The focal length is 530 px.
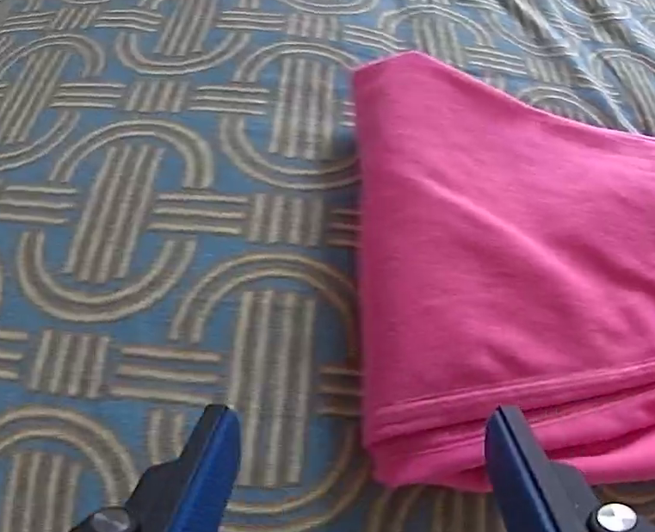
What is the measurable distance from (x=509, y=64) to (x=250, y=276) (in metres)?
0.181

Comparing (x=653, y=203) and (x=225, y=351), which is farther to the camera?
(x=653, y=203)

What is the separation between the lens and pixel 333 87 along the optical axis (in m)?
0.223

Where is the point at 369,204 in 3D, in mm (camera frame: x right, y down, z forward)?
(14, -20, 172)

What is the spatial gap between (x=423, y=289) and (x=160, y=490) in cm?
9.3

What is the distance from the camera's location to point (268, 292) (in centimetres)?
16.9

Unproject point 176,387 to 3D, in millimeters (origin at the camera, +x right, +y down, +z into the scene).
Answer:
(-45, 36, 150)

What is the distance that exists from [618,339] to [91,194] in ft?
0.627

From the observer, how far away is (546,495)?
0.261ft

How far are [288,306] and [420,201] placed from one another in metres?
0.053

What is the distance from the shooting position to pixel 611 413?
14.6cm

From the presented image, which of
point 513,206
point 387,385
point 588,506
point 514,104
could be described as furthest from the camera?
point 514,104

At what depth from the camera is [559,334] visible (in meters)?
0.152

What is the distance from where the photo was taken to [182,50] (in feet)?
0.743

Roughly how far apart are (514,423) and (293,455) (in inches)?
2.64

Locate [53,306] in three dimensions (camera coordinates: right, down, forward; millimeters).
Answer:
(-90, 13, 158)

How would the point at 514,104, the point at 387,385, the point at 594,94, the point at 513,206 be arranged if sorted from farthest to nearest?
the point at 594,94 → the point at 514,104 → the point at 513,206 → the point at 387,385

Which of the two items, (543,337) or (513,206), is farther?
(513,206)

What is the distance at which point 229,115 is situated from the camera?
0.678 feet

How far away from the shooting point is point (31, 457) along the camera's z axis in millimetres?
132

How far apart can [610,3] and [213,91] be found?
0.932 feet

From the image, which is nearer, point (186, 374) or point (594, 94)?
point (186, 374)

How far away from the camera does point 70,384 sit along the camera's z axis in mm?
146
